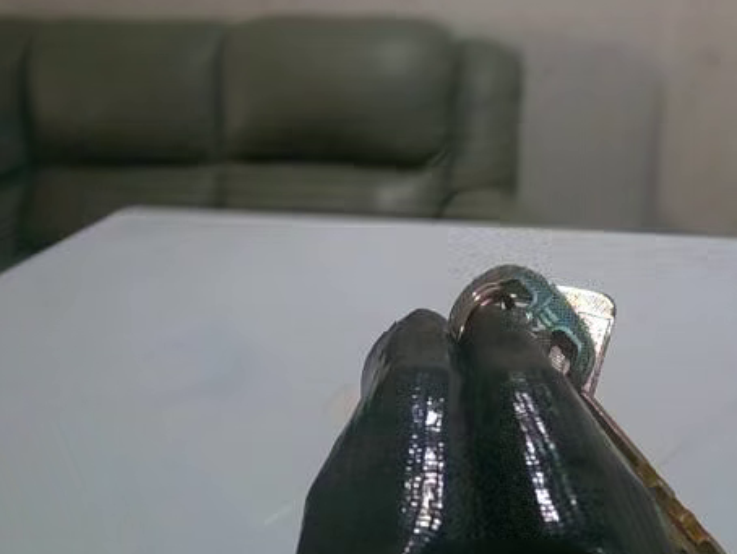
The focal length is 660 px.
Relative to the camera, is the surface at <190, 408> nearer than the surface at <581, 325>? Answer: no
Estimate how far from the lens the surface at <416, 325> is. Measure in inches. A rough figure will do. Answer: 4 in
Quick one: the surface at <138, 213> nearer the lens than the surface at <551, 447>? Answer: no
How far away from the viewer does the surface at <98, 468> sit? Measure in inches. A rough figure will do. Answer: 14 in
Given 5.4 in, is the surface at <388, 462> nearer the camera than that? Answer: yes
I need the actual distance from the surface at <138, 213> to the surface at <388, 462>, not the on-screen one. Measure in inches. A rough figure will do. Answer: 36 in
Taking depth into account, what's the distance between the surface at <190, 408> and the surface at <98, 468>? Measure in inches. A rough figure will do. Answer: 3 in
